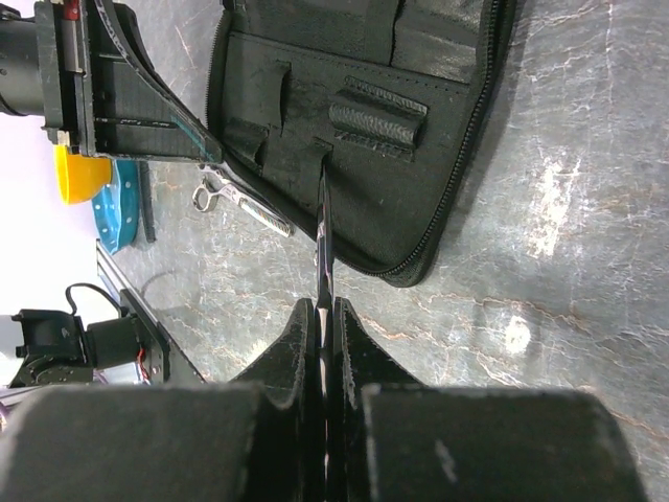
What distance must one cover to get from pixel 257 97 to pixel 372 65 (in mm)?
105

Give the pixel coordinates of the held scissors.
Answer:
(323, 230)

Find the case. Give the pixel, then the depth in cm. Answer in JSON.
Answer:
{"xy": [345, 63], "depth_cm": 20.0}

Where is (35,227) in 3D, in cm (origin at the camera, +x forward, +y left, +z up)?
(71.3, 52.5, 4.3)

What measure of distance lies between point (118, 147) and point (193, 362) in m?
0.25

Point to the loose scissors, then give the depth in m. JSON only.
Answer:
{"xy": [246, 206], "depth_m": 0.303}

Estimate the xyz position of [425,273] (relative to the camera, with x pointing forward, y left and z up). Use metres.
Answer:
(0.184, -0.042, -0.010)

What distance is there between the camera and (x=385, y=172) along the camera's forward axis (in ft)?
0.63

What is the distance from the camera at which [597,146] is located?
12.9 cm

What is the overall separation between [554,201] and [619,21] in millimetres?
56

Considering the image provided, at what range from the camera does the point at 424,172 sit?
17.4 cm

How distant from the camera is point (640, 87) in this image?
0.390ft

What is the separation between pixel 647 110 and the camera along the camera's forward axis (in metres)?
0.12

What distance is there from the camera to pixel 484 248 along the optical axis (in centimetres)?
16.3

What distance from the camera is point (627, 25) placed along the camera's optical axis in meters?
0.12

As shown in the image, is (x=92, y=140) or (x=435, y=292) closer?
(x=435, y=292)

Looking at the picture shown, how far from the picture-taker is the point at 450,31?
0.15 m

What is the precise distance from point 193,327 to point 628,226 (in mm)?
389

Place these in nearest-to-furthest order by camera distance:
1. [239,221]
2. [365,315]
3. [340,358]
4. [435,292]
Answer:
[340,358] < [435,292] < [365,315] < [239,221]

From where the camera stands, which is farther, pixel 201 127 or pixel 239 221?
pixel 239 221
